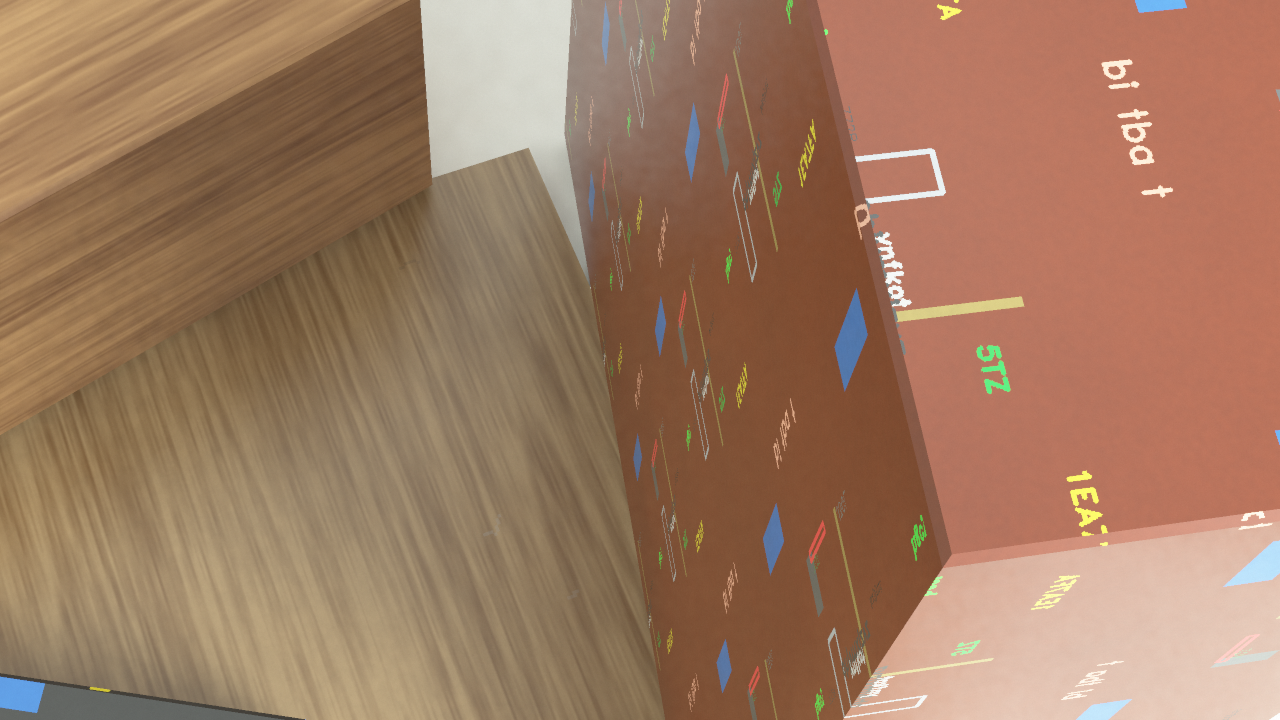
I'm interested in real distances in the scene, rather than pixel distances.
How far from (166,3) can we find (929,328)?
0.209 m

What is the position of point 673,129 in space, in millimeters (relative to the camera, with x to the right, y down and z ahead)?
(5, -32, 260)

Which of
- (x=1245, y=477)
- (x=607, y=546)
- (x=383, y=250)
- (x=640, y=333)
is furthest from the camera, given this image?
(x=383, y=250)

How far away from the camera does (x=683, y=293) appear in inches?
10.59

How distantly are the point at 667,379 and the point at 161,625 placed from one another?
0.120m

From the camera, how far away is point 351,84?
1.134 ft

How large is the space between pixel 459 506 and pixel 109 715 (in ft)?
0.257

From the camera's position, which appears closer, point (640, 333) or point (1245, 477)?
point (1245, 477)

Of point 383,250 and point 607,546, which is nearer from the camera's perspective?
point 607,546

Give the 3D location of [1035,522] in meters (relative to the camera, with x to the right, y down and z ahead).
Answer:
(0.032, 0.013, 0.154)

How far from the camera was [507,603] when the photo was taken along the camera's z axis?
361 millimetres

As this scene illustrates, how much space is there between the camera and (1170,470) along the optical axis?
0.516 feet

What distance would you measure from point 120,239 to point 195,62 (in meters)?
0.036

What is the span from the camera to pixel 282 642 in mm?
355

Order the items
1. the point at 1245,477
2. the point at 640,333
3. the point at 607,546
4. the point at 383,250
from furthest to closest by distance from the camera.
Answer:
the point at 383,250, the point at 607,546, the point at 640,333, the point at 1245,477

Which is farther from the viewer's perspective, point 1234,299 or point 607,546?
point 607,546

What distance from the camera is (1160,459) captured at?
0.157 metres

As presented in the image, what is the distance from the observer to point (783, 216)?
0.197 m

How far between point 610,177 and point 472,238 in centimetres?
6.5

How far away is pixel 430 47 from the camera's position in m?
0.414

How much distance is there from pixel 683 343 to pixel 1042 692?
0.090 meters

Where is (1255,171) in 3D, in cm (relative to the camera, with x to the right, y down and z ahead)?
(5.5, -1.7, 17.0)

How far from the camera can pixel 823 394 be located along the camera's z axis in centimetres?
18.8
